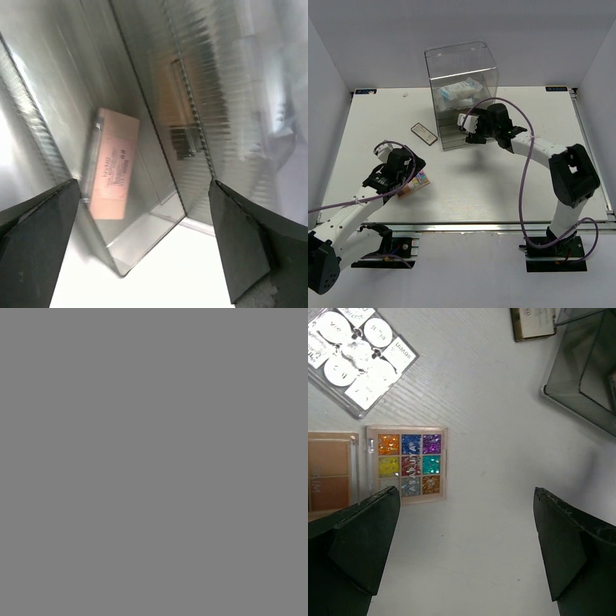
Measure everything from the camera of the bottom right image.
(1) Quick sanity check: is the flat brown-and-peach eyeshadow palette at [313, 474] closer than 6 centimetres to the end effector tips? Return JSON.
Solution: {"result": false}
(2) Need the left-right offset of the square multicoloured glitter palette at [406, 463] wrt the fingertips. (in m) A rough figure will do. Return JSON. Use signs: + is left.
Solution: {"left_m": 0.06}
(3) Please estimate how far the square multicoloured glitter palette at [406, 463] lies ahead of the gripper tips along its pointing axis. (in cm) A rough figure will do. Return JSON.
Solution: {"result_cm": 6}
